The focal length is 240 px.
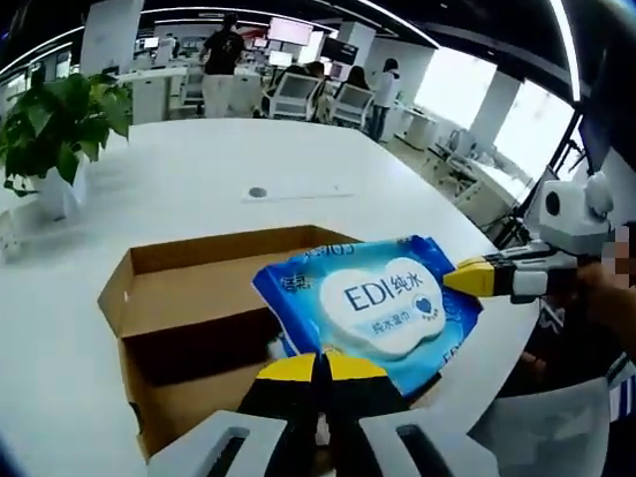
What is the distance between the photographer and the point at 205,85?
2.096 meters

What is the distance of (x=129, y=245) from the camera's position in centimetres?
32.3

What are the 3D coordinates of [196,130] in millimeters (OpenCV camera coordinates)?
(-427, -380, 720)

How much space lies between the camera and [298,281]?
0.462 ft

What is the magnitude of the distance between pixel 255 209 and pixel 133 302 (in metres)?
0.309

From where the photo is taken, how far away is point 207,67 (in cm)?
192.4

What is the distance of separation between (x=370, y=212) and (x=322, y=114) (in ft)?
9.944

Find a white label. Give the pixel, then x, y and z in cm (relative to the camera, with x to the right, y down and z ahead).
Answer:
(368,307), at (3.0, 4.2, 14.2)

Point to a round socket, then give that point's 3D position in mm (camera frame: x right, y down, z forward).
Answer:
[258,191], at (-132, -104, 526)

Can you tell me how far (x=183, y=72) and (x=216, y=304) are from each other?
3.252 m

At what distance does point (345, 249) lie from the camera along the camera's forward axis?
0.545 feet

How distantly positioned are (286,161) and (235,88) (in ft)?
8.118

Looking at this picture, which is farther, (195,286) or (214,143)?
(214,143)

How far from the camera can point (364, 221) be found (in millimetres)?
544

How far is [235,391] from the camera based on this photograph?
22.5cm

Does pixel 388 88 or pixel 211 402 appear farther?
pixel 388 88

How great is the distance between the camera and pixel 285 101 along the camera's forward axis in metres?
2.328

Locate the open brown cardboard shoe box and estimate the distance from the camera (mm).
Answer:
(182, 318), 196 mm

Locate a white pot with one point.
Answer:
(60,195)

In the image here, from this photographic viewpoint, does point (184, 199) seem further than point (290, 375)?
Yes

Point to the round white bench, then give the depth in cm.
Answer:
(176, 167), 52.4 cm

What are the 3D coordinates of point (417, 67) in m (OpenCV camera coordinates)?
(2.358, -4.140, 4.432)
